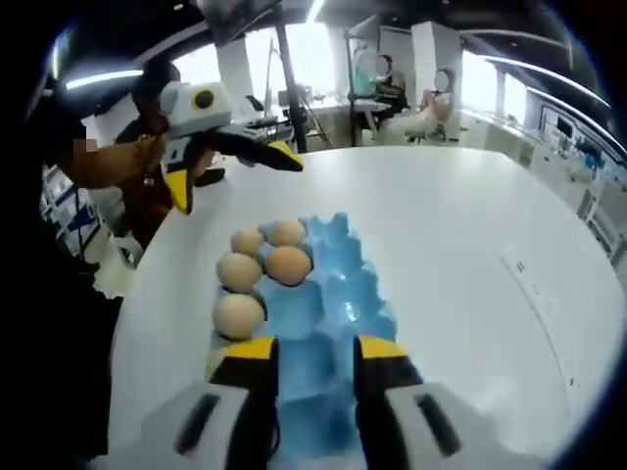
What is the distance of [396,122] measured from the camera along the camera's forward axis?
1665 millimetres

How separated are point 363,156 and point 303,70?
3.33 meters

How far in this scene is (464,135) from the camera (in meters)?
2.32

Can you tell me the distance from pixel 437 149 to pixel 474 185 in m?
0.25

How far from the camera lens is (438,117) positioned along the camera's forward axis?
1.46m

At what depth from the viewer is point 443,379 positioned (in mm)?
118

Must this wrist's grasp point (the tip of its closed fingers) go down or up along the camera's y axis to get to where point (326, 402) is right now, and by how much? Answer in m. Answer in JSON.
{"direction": "down", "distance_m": 0.051}

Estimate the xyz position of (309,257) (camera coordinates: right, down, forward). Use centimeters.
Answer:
(-0.7, 1.6, 20.0)

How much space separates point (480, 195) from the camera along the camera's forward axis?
12.35 inches

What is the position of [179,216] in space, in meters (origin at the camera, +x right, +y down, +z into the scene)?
(-0.292, -0.051, 0.368)

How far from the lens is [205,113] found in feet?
0.60

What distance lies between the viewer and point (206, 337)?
17.0 centimetres

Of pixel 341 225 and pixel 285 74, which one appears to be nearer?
pixel 341 225

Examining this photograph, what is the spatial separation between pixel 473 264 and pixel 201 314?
0.33m

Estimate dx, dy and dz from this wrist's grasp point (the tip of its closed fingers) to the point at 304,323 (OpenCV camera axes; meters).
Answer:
(-0.021, 0.011, 0.026)

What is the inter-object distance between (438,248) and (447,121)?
81.68 inches

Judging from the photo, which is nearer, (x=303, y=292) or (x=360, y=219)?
(x=303, y=292)

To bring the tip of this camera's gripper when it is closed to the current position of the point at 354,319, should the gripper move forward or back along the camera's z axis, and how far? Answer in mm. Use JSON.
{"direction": "forward", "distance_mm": 26}

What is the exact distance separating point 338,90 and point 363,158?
3.32 m

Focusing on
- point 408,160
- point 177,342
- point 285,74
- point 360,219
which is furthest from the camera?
point 285,74

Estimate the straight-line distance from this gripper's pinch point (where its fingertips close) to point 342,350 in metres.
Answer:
0.02

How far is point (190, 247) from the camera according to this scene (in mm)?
283

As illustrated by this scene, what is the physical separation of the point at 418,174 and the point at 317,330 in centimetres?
38.6

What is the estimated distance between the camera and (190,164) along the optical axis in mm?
183

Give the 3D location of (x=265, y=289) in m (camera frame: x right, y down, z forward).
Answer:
(-0.044, 0.041, 0.167)

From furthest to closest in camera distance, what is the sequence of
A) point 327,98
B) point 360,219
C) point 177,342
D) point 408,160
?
point 327,98, point 408,160, point 360,219, point 177,342

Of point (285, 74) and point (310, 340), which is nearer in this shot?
point (310, 340)
